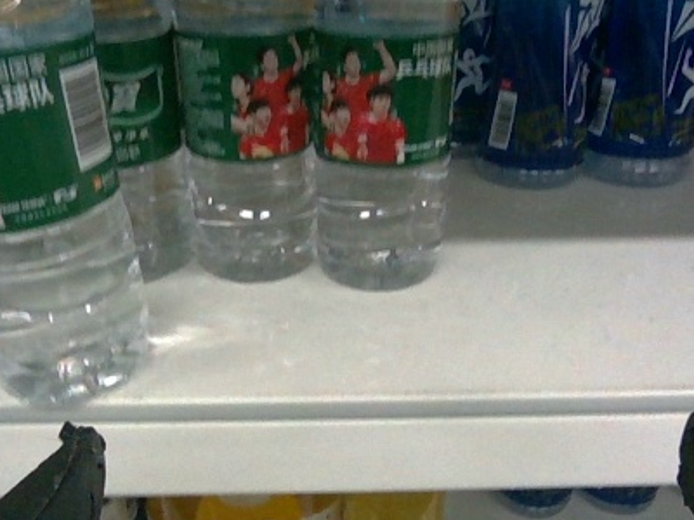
farther item, the surface at (117, 361) vs the surface at (654, 146) - The surface at (654, 146)
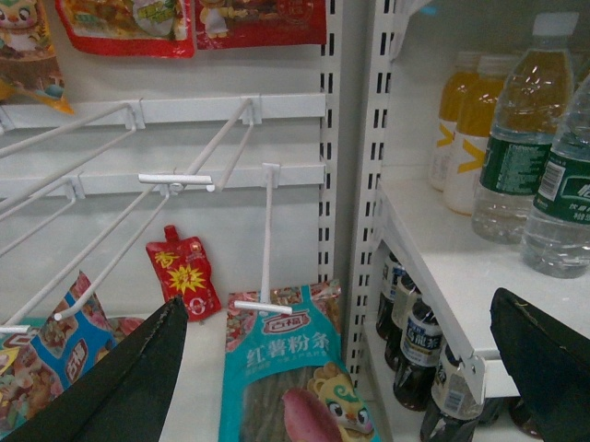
farther item, the surface at (169, 61) vs the surface at (248, 285) - The surface at (248, 285)
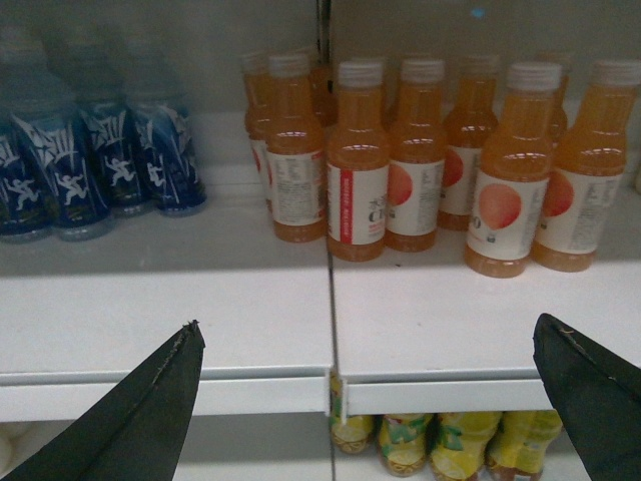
farther item, the surface at (344, 213) vs the surface at (585, 366) - The surface at (344, 213)
